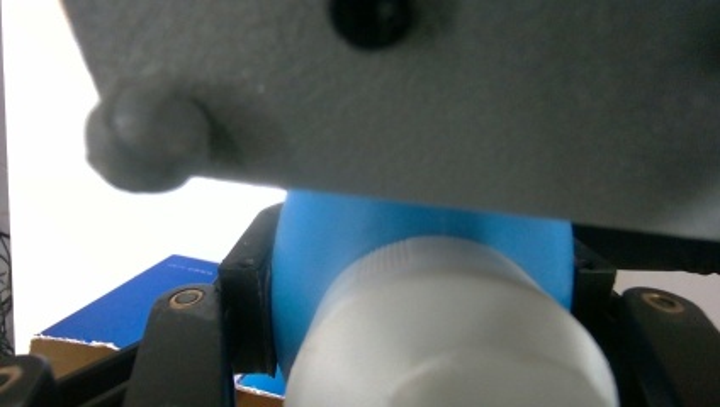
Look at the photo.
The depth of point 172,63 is 0.038 m.
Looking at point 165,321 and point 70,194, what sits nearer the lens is point 165,321.
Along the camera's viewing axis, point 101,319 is 0.273 m out.
